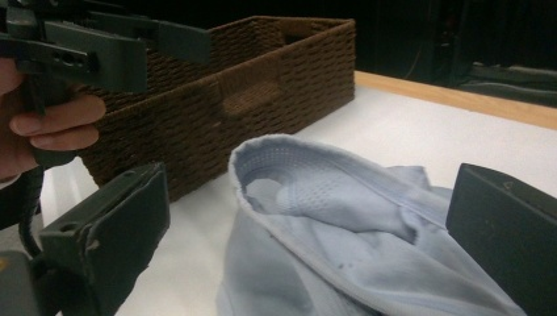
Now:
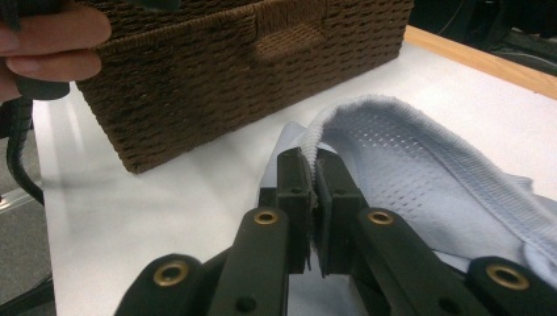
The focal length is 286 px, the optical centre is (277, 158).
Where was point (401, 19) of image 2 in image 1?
[348, 68]
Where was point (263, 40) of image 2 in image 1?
[228, 99]
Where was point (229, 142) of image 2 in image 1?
[210, 188]
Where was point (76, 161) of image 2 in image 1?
hidden
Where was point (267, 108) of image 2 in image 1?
hidden
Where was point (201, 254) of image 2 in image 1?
[188, 286]
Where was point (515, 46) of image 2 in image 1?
[481, 77]
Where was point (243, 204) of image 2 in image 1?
[224, 237]
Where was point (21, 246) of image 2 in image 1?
out of view
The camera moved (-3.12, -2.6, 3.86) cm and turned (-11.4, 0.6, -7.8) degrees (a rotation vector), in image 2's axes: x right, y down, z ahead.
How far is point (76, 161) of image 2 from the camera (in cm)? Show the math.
Same point in image 1: hidden, so can't triangulate
Estimated depth: about 29.4 cm
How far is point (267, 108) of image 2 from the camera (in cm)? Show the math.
Same point in image 1: hidden, so can't triangulate
Estimated depth: about 31.5 cm
